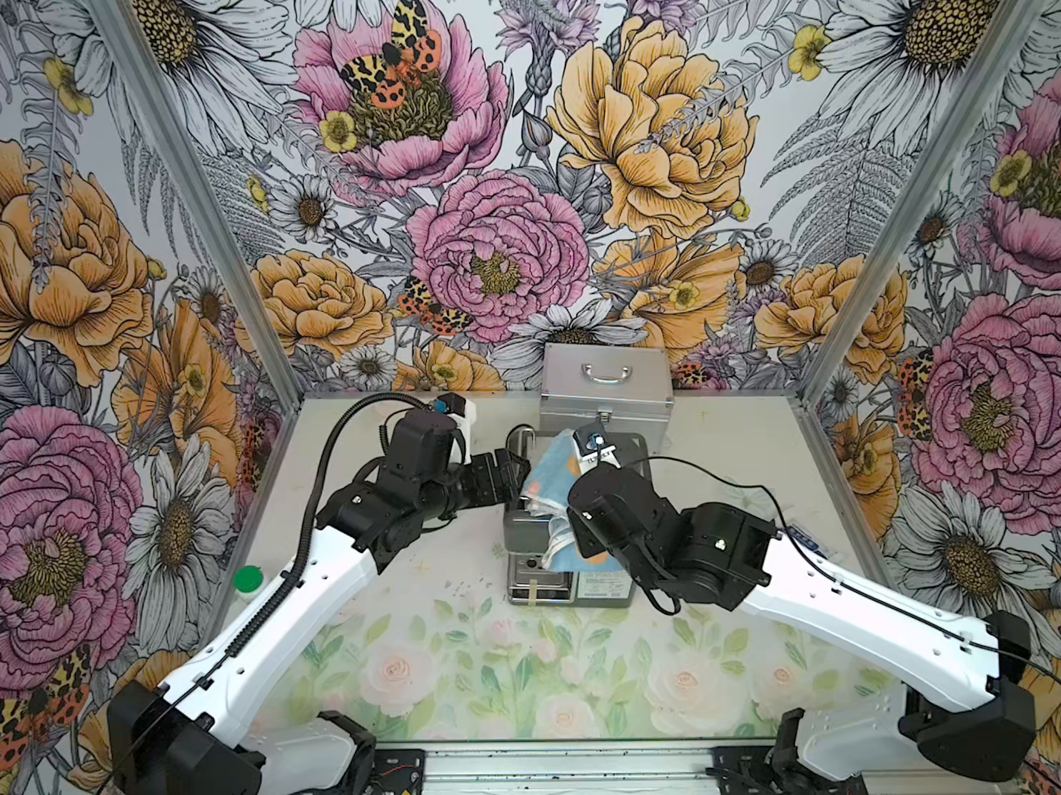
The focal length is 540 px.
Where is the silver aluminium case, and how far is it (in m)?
(614, 389), 1.043 m
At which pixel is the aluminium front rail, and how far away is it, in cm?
(508, 784), 76.5 cm
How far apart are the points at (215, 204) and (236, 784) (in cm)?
89.4
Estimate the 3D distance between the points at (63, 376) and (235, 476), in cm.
41.9
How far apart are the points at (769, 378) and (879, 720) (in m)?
0.875
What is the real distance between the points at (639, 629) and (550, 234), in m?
0.707
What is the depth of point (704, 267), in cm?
103.0
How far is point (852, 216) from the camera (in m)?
0.958
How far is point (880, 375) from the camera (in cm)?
103.8
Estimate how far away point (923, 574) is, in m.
0.927
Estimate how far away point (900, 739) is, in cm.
49.4
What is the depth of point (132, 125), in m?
0.771
